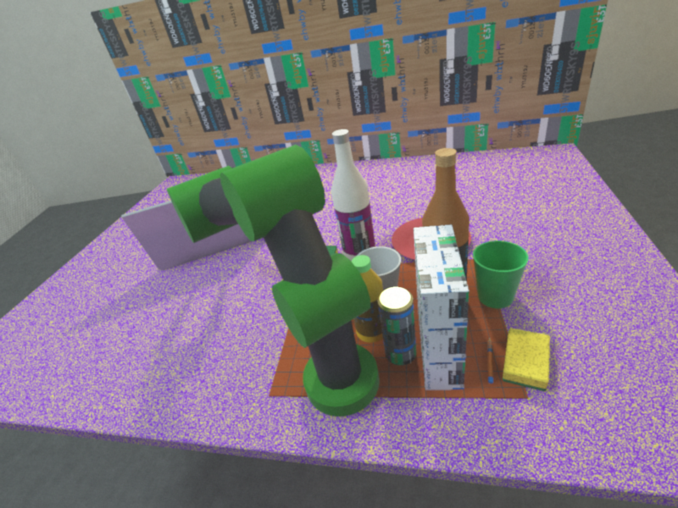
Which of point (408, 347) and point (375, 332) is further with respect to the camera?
point (375, 332)

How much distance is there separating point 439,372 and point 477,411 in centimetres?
7.6

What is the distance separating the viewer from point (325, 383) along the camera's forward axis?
1.895 feet

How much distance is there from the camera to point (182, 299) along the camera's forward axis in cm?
87.7

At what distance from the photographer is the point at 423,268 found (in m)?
0.51

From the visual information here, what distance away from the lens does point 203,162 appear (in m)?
1.47

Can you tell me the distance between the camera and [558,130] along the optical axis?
117.6 centimetres

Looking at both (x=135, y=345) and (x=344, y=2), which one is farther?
(x=344, y=2)

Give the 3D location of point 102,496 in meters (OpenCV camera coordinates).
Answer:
(-0.922, 0.945, 1.476)

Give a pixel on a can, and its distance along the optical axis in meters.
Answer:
(397, 325), 0.570 meters

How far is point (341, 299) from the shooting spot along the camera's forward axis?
0.47 m

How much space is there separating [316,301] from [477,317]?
362 mm

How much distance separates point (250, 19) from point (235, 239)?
680mm

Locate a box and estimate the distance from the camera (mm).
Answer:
(441,306), 480 mm

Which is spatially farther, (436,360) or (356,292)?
(436,360)

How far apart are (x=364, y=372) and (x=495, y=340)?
233 millimetres

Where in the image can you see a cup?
[497,282]

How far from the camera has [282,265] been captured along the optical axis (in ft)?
1.55

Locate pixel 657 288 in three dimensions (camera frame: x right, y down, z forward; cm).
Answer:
(56.9, 6.1, 67.8)

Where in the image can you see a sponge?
(527, 359)

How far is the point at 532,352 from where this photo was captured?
582 mm
